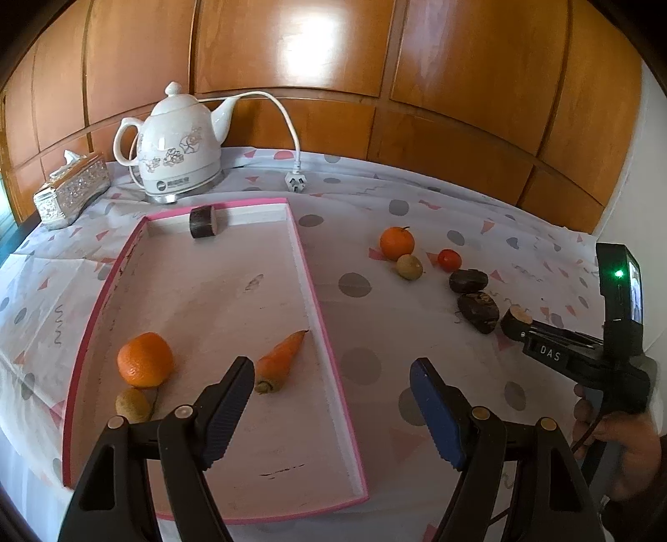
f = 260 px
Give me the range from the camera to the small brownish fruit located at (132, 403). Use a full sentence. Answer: The estimated depth of the small brownish fruit located at (132, 403) from the camera is 10.9 centimeters.
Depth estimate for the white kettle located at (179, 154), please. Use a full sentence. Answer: The distance from the camera to the white kettle located at (179, 154) is 28.3 centimeters.
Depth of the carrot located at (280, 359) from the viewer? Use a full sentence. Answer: The camera is separated from the carrot located at (280, 359) by 15.3 centimeters.
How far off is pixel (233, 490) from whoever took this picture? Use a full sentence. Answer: Pixel (233, 490) appears at a camera distance of 10.4 centimeters.
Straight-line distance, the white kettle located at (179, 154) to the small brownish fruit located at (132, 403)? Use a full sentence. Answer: The actual distance between the white kettle located at (179, 154) and the small brownish fruit located at (132, 403) is close to 33.1 centimeters.
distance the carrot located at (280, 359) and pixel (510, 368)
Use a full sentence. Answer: The vector from the carrot located at (280, 359) to pixel (510, 368) has a length of 20.6 centimeters.
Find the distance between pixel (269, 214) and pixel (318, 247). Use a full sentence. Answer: Measured point to point, pixel (269, 214) and pixel (318, 247) are 7.5 centimeters apart.
